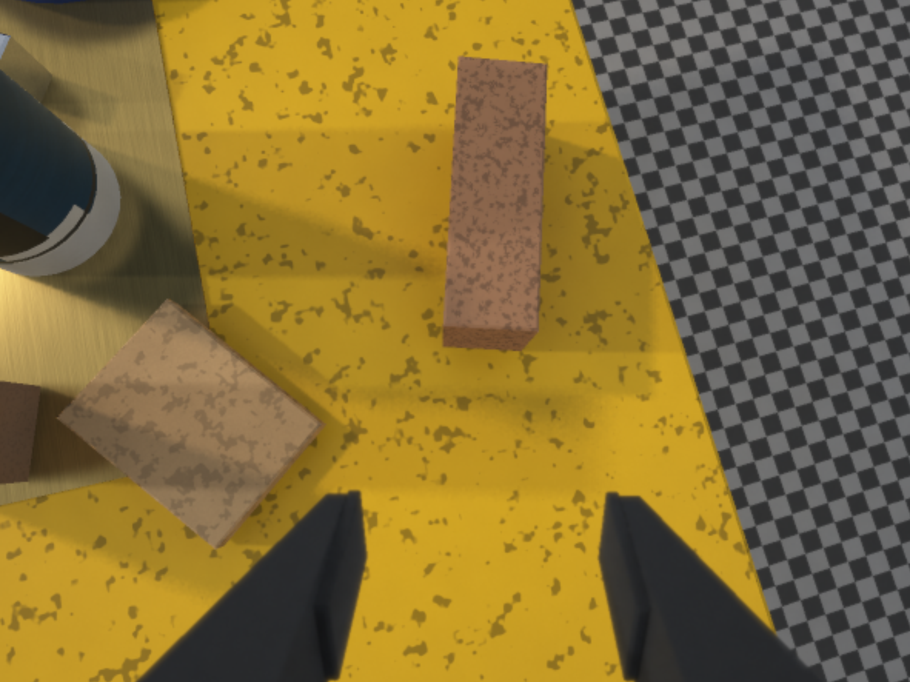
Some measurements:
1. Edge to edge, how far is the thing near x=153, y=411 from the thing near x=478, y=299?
4.7 centimeters
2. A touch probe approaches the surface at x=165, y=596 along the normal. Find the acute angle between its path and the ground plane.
90 deg
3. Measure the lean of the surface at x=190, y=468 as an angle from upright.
90 deg
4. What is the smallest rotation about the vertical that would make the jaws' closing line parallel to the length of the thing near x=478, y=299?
88 deg
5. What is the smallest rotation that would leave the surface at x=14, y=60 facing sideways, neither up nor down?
0 deg
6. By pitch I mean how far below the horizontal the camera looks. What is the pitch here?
81 deg
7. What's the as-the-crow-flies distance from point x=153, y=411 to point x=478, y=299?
11.1 centimeters
